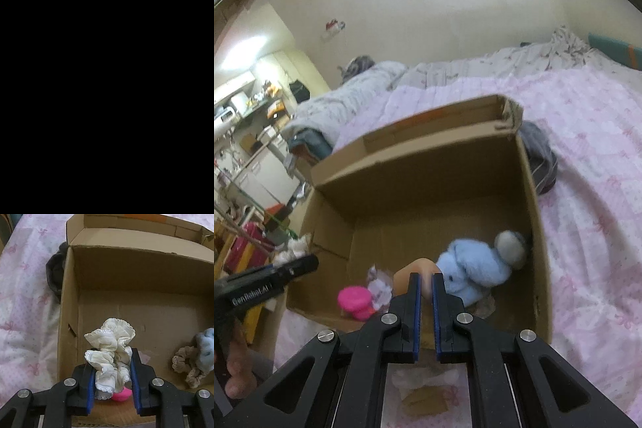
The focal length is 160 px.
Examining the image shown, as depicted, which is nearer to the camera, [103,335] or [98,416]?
[103,335]

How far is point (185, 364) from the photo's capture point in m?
0.22

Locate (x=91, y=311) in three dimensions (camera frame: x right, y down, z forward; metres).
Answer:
(-0.024, -0.015, 0.242)

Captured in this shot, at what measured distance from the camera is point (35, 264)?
29.0 cm

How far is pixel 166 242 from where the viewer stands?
209 millimetres

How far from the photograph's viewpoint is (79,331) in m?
0.23

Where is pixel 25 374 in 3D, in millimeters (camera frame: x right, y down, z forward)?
(-120, 81, 198)

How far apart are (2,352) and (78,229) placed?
0.769 feet

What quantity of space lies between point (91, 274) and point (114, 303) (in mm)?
64

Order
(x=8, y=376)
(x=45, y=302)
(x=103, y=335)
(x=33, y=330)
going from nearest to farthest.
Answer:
(x=103, y=335) < (x=8, y=376) < (x=33, y=330) < (x=45, y=302)

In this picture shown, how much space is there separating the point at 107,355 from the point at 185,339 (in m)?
0.20

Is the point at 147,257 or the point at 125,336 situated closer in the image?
the point at 125,336

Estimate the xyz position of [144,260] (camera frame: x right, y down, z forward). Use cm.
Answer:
(4.5, -7.4, 17.5)

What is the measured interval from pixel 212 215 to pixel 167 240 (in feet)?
2.59

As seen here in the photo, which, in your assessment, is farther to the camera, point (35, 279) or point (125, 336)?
point (35, 279)

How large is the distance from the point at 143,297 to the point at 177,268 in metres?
0.08

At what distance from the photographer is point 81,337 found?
0.23 metres

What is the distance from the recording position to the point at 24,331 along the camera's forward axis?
23.4cm

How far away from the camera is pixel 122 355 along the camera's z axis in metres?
0.10

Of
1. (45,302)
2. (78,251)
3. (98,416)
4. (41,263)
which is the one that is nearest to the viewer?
(98,416)

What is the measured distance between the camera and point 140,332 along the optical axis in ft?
0.78

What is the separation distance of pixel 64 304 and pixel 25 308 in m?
0.15

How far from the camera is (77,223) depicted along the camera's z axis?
0.658 feet
